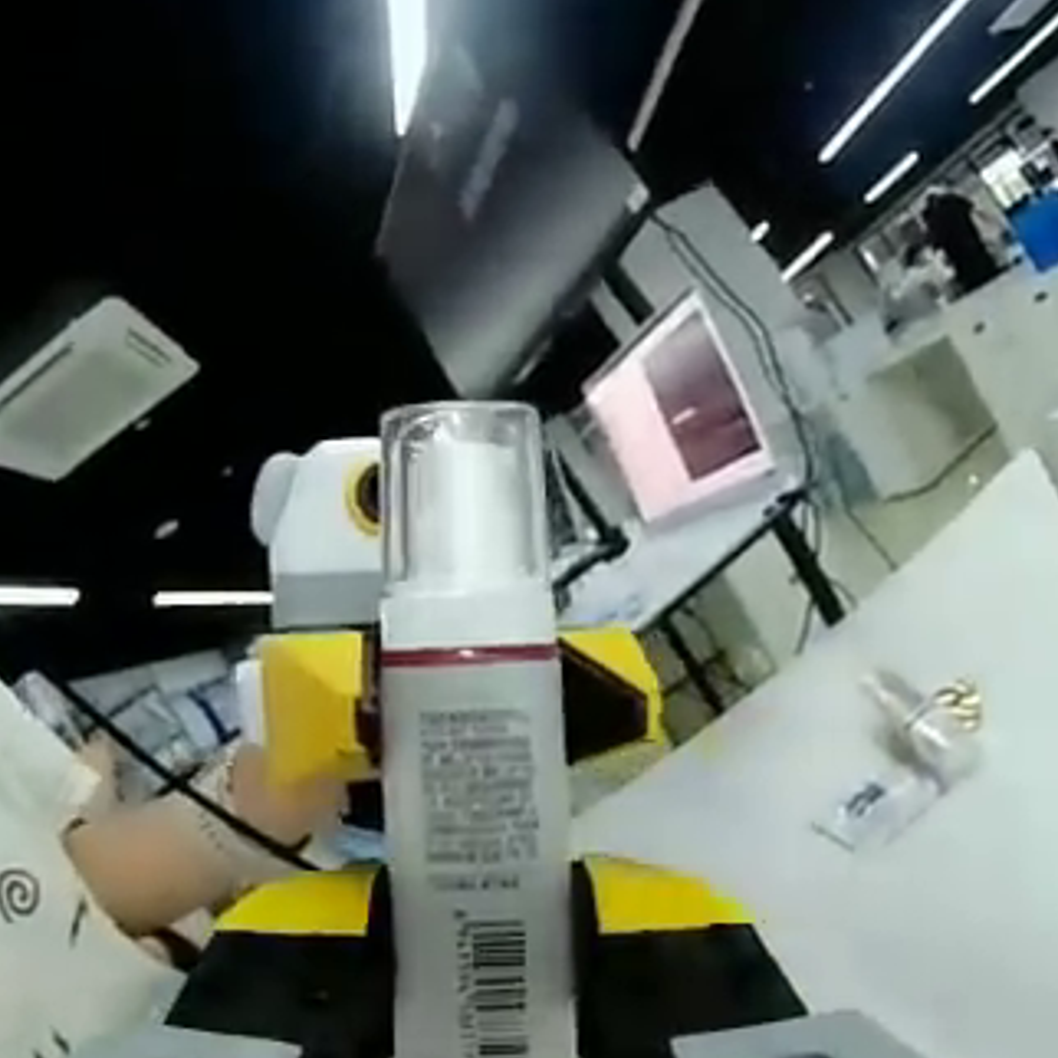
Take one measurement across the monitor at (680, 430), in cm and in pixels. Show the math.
Actual size ~ 22.5 cm
Edges: (637, 336), (713, 501)
Size in pixels = sqrt((713 - 637)**2 + (501 - 336)**2) = 182 px
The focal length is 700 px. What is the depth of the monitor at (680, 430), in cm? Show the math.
Distance from the camera = focal length * actual size / size in pixels = 700 * 22.5 / 182 = 86.5 cm
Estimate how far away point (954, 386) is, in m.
3.126
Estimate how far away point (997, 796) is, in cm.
26.3
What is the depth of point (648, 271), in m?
4.429
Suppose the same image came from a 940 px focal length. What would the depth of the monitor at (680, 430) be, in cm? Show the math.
Distance from the camera = focal length * actual size / size in pixels = 940 * 22.5 / 182 = 116.2 cm
